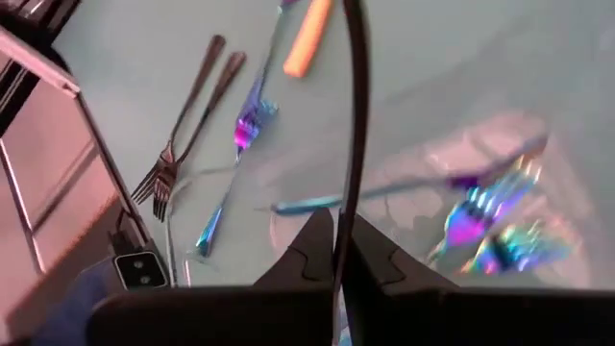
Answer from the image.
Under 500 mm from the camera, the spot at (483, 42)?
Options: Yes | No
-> Yes
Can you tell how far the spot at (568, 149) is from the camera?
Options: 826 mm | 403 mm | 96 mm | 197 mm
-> 197 mm
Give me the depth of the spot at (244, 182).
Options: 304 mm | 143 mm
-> 304 mm
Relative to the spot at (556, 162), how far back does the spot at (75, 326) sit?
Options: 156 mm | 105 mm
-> 156 mm
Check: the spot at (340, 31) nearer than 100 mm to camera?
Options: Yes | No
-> No
